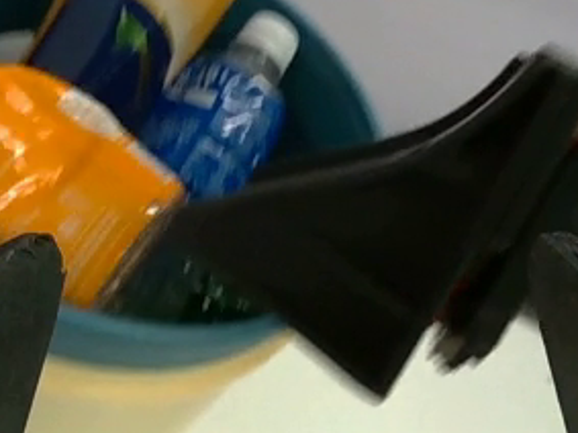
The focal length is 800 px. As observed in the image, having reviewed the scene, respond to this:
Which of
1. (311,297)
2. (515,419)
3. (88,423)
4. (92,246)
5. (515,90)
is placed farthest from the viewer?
(515,419)

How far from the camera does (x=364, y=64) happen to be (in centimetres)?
77.0

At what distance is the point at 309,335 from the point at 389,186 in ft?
0.158

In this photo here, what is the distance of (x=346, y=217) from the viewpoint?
21.5 cm

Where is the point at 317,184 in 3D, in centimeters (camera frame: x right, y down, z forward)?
(0.8, -0.9, 21.6)

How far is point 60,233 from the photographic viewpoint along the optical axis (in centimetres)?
27.9

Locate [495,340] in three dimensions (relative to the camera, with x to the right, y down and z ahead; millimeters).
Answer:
(61, 36, 237)

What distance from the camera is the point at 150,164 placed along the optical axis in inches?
11.75

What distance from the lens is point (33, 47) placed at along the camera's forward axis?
35.7 centimetres

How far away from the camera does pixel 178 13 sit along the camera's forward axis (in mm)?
363

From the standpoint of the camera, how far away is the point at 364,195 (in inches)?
8.36

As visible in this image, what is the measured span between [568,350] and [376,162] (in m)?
0.092

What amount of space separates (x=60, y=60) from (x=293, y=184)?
17.3 cm

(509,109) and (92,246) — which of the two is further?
(92,246)

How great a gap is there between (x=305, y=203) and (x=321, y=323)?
34mm

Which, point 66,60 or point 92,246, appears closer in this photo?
point 92,246

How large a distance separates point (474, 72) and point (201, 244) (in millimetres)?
622

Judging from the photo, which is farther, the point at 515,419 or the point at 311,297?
the point at 515,419

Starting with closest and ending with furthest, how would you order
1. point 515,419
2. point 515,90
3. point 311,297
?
point 515,90, point 311,297, point 515,419

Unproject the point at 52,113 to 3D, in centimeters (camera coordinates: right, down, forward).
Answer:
(-8.4, -3.7, 28.7)

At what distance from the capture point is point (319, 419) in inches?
24.77

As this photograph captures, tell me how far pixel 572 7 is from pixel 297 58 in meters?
0.429

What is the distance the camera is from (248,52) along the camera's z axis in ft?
1.304
